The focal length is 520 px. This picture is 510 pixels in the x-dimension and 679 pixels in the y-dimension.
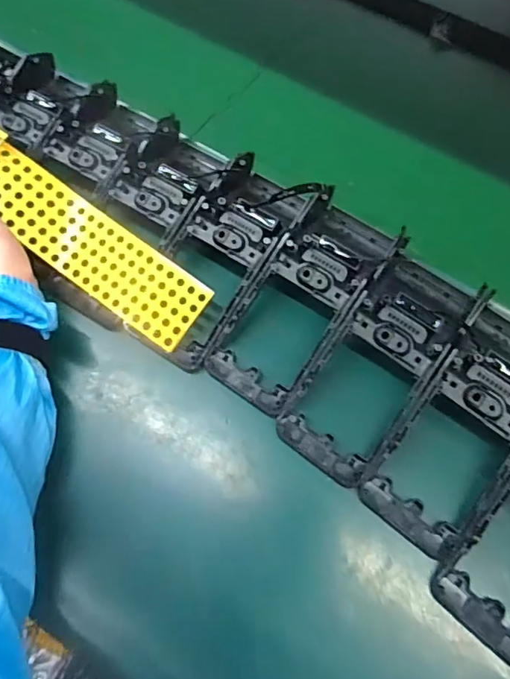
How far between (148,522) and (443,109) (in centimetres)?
58.3

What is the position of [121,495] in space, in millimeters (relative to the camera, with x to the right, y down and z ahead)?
(-90, 104, 385)

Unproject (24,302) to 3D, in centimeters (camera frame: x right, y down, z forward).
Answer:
(-15.1, -2.7, 35.8)

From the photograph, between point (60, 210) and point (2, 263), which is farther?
point (60, 210)

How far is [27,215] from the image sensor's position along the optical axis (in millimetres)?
410

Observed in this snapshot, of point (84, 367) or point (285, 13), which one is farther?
point (285, 13)

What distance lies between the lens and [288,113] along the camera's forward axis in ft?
1.77

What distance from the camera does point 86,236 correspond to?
41.9 centimetres

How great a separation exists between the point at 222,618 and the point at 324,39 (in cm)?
67.7

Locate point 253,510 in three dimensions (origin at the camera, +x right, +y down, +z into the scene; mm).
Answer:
(1, 116, 381)

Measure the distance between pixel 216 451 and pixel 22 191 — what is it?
0.818ft

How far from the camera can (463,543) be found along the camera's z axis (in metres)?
0.34

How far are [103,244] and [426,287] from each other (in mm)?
264

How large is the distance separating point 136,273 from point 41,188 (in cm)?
10.2

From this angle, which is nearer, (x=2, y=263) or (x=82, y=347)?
(x=2, y=263)

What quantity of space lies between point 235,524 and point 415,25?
0.60 metres

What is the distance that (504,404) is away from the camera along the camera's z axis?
0.36 meters

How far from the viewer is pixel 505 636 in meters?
0.34

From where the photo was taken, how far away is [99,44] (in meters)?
0.65

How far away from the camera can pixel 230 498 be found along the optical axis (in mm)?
383

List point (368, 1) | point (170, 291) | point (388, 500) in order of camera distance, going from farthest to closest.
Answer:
point (368, 1), point (170, 291), point (388, 500)

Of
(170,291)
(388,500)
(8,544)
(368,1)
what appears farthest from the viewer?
(368,1)

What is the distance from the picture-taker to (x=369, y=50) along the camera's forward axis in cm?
64.5
